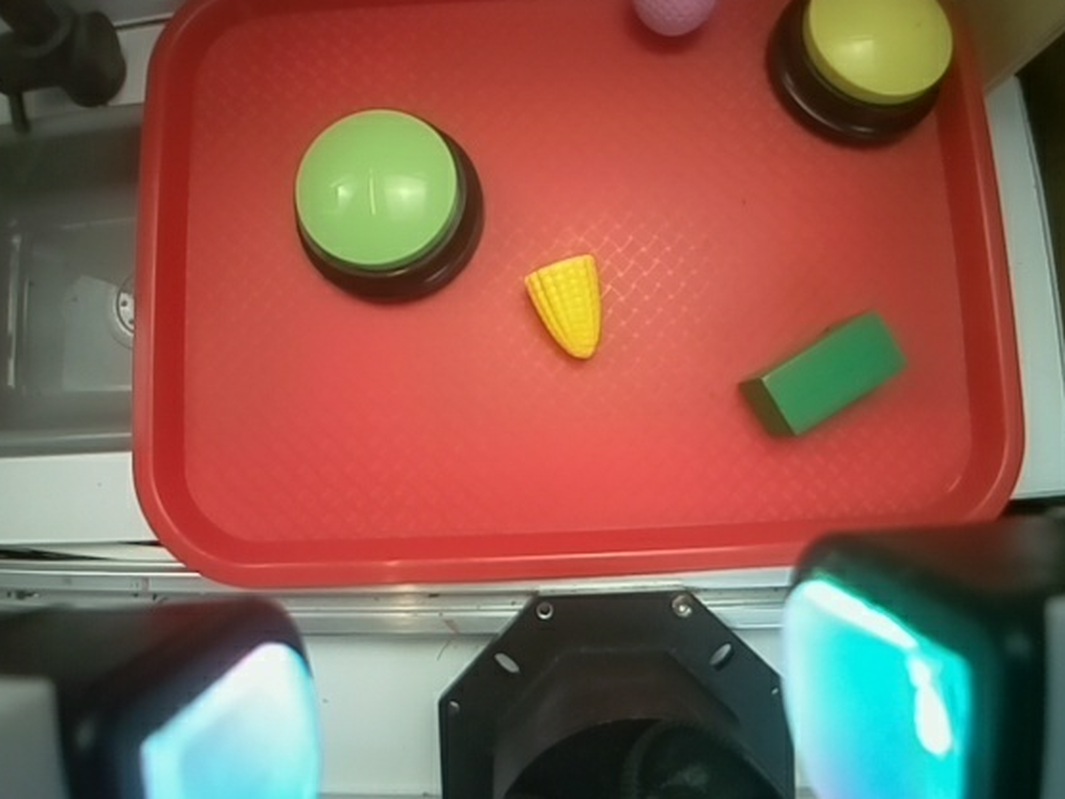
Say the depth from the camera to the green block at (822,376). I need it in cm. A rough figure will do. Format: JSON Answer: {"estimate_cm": 27}
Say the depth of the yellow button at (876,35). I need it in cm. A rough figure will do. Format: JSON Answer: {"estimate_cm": 27}
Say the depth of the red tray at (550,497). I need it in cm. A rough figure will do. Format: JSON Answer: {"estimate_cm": 29}
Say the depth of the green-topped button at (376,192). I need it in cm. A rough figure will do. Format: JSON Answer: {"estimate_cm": 26}
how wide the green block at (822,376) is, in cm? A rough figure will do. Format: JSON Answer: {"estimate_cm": 3}
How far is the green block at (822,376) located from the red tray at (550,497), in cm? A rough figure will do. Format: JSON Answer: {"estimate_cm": 13}
